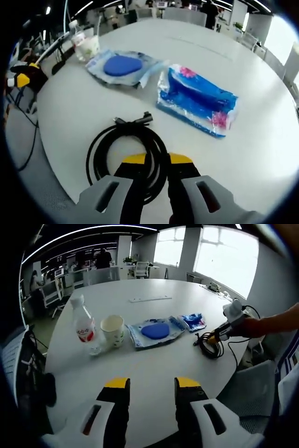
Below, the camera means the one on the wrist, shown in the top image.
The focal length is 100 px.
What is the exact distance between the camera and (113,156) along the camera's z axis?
120 millimetres

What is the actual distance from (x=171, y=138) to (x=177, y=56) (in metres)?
0.219

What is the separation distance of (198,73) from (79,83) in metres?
0.304

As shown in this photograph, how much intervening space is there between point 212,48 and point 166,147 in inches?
15.41

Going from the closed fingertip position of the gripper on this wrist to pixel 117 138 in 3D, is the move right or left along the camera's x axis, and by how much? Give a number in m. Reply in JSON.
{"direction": "left", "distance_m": 0.065}

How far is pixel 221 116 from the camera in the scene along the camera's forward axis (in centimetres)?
13.6

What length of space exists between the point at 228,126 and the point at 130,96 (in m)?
0.182

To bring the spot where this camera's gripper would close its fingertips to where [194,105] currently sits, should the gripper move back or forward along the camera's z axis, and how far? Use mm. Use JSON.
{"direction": "forward", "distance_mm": 22}

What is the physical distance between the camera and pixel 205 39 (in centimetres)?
34.0

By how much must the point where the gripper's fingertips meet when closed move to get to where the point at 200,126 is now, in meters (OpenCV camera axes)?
(0.059, -0.029, 0.009)

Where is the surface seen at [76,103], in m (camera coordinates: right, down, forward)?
(-0.177, -0.013, 0.172)

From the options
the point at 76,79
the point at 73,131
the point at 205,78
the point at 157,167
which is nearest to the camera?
the point at 157,167

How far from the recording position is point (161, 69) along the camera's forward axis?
20.7 centimetres

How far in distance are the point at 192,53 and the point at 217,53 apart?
0.123 m

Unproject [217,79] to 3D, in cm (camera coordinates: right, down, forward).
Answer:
(14.8, -6.9, 19.1)

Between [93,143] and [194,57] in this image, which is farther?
[194,57]

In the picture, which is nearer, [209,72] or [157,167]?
[157,167]

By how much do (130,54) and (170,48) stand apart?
0.127 metres

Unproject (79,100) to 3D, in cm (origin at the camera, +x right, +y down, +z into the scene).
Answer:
(-16.9, -1.9, 17.5)

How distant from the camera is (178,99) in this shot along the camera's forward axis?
155mm

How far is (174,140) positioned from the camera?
13.1 cm

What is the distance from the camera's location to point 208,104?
0.143 m

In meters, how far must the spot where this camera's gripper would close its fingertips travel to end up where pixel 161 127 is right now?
0.032

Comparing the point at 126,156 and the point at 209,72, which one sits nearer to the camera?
the point at 126,156

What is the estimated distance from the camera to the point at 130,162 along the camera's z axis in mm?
80

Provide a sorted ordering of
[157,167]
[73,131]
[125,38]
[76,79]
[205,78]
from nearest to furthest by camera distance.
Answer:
[157,167], [73,131], [205,78], [76,79], [125,38]

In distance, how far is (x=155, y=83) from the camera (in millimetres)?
185
